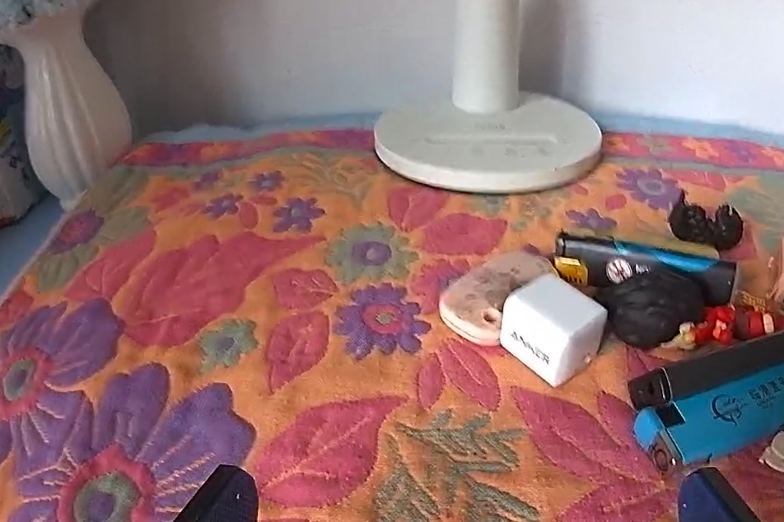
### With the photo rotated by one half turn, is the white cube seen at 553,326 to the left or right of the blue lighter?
right

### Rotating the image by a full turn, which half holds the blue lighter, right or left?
right

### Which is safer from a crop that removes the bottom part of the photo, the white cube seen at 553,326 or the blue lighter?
the white cube

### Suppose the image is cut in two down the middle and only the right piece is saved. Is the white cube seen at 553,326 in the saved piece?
yes

